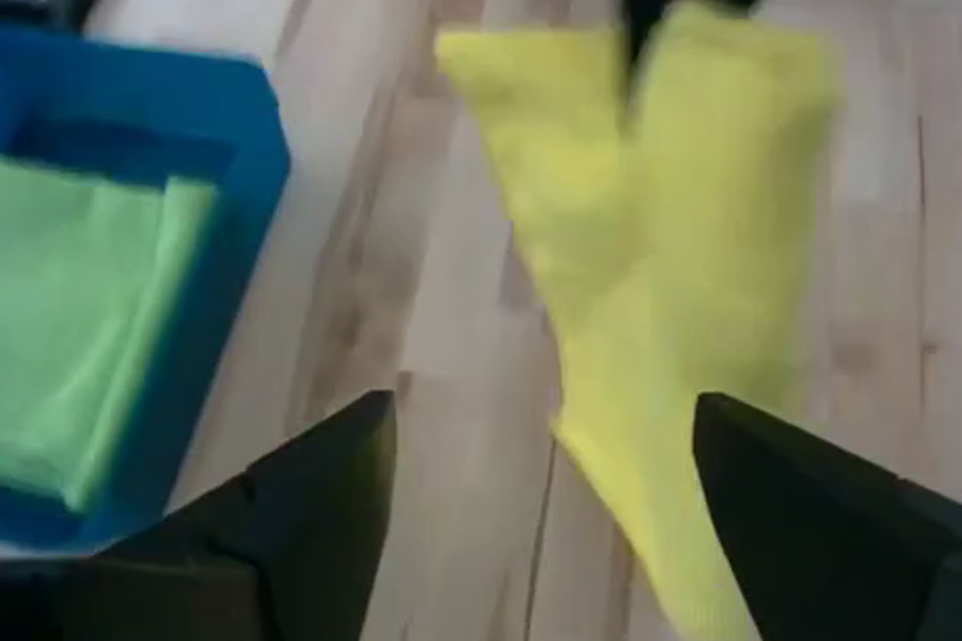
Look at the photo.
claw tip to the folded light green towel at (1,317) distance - 33.3 centimeters
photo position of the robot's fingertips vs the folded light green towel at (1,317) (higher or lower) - lower
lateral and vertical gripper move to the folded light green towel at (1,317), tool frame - left by 24.9 centimeters / down by 6.4 centimeters
